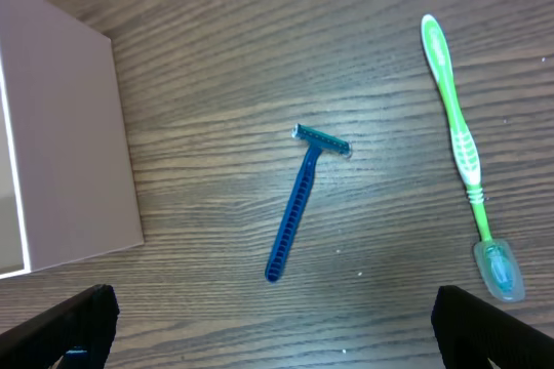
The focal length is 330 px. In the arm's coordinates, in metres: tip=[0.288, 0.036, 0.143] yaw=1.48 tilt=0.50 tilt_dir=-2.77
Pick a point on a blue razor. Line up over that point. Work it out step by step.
Blue razor: at (321, 141)
Spot straight below the gripper: (320, 234)
Gap right in the picture ~ 0.002 m
Gap up in the picture ~ 0.066 m
Picture right, in the arm's axes = (cos(yaw), sin(yaw)) = (cos(1.48), sin(1.48)) = (0.091, 0.996)
Picture up, in the arm's axes = (-sin(yaw), cos(yaw)) = (-0.996, 0.091)
Move = gap right * picture right + gap up * picture up = 0.002 * (0.091, 0.996) + 0.066 * (-0.996, 0.091) = (-0.066, 0.008) m
Goal = tip + move = (0.288, 0.036) + (-0.066, 0.008) = (0.222, 0.044) m
Distance to move = sqrt((-0.066)**2 + 0.008**2) = 0.066 m
Lined up to begin with (within 0.02 m)? 0.066 >= 0.02, so no
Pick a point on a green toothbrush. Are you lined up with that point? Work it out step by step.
Green toothbrush: at (492, 252)
Spot straight below the gripper: (320, 234)
Gap right in the picture ~ 0.106 m
Gap up in the picture ~ -0.004 m
Picture right, in the arm's axes = (cos(yaw), sin(yaw)) = (cos(1.48), sin(1.48)) = (0.091, 0.996)
Picture up, in the arm's axes = (-sin(yaw), cos(yaw)) = (-0.996, 0.091)
Move = gap right * picture right + gap up * picture up = 0.106 * (0.091, 0.996) + (-0.004) * (-0.996, 0.091) = (0.014, 0.105) m
Goal = tip + move = (0.288, 0.036) + (0.014, 0.105) = (0.302, 0.141) m
Distance to move = sqrt(0.014**2 + 0.105**2) = 0.106 m
Lined up (within 0.02 m)? 0.106 >= 0.02, so no
